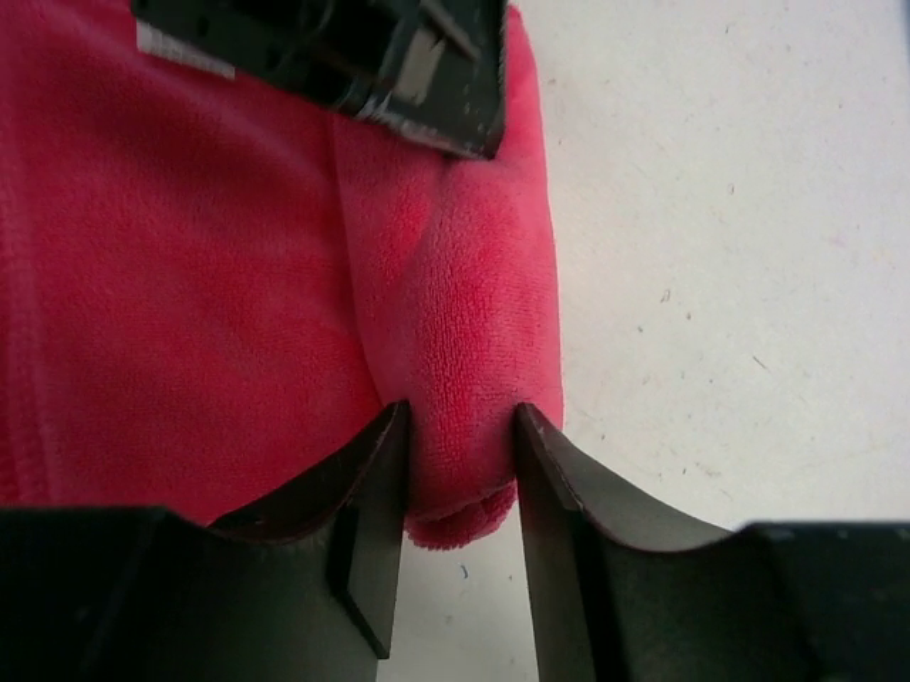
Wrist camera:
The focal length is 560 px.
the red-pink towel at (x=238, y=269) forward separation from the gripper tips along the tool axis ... 4.2 cm.
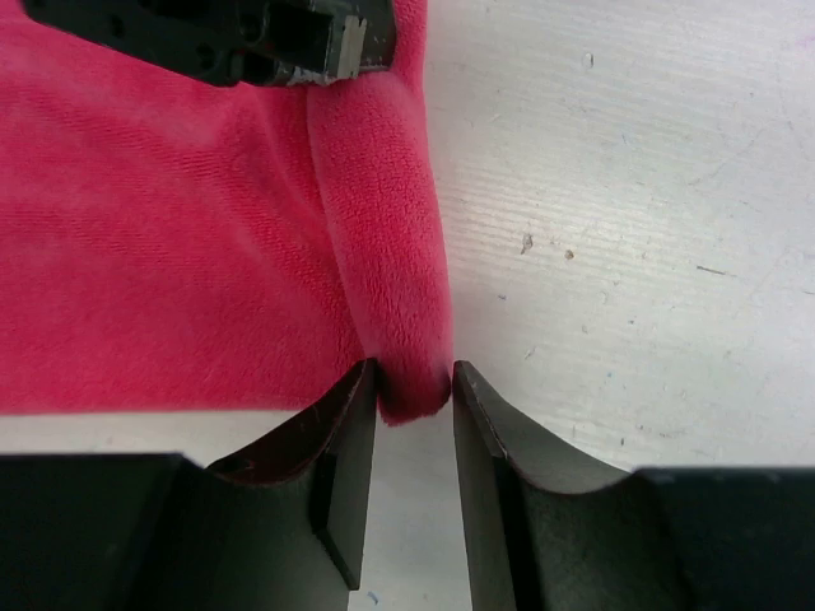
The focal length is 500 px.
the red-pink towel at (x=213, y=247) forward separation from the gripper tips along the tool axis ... 4.9 cm.
